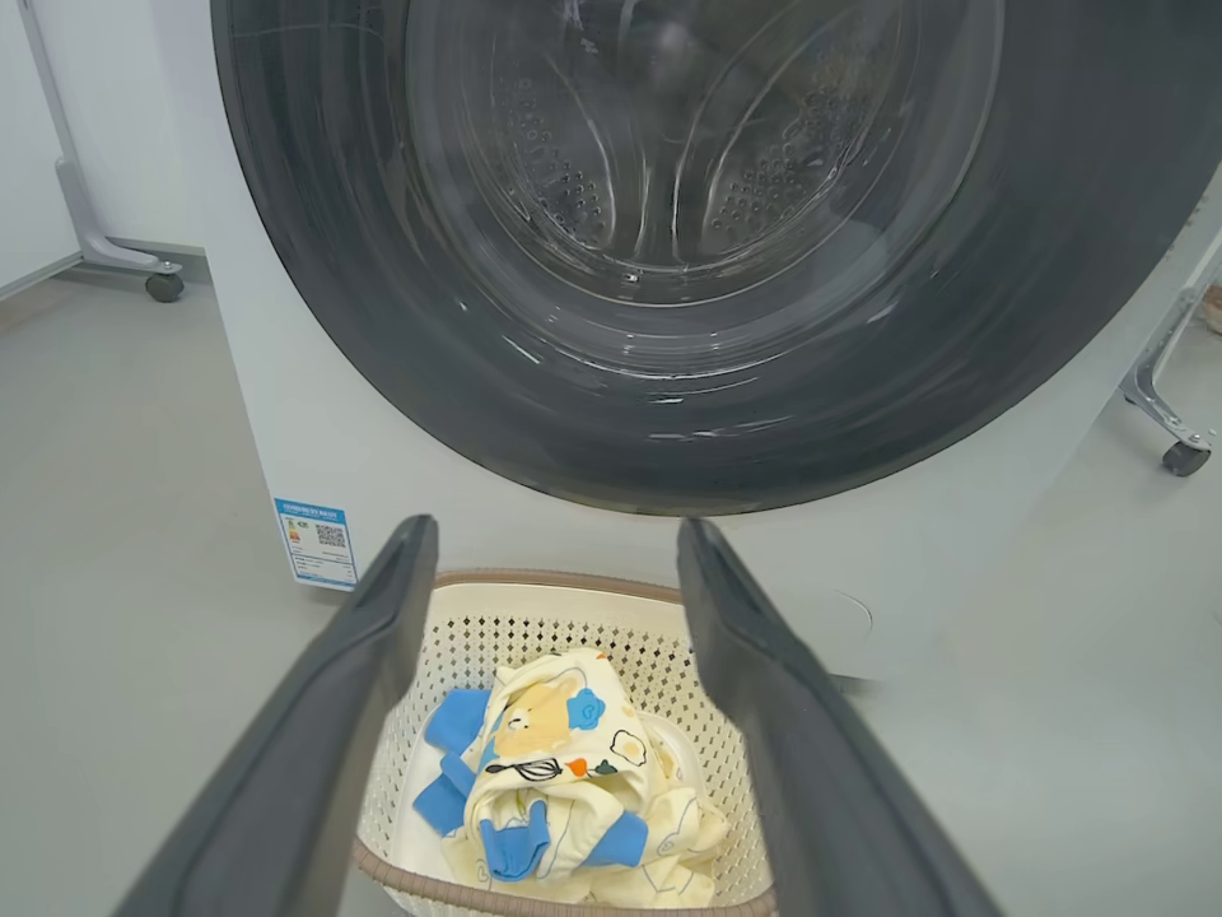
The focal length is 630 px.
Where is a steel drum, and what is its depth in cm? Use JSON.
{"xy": [656, 167], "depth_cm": 36.5}
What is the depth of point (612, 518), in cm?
48.2
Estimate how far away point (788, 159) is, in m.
0.348
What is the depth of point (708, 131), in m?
0.348
